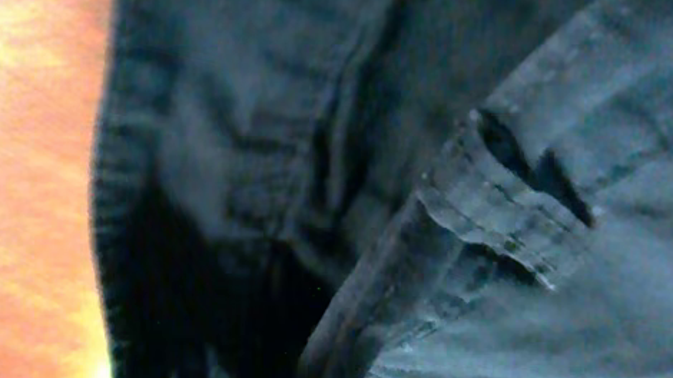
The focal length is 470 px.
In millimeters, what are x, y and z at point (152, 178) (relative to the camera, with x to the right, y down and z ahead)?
(-42, -2, 103)

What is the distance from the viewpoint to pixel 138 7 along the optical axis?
0.081 meters

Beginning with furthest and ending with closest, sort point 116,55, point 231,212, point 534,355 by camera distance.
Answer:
point 534,355 → point 231,212 → point 116,55

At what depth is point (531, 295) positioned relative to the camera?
5.57 inches

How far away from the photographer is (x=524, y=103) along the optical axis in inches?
4.13

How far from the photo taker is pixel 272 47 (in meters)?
0.090

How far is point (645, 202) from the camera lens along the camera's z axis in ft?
0.420

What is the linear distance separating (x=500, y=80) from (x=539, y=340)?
92 mm

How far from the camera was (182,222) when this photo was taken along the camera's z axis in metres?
0.109

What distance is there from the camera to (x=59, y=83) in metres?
0.087

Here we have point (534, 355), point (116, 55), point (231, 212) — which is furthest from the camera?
point (534, 355)

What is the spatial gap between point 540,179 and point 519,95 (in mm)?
25

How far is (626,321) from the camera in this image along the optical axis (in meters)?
0.156

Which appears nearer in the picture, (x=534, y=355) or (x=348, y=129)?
(x=348, y=129)

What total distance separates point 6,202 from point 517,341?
14.9cm

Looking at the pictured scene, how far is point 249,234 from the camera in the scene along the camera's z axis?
112 mm

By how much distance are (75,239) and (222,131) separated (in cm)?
4.8

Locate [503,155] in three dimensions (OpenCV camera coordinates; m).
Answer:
(0.039, -0.008, 0.111)

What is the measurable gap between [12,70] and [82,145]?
0.018 metres

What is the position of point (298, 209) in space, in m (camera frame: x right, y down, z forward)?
(-0.009, 0.005, 0.111)

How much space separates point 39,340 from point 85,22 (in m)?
0.098

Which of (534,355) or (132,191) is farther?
(534,355)
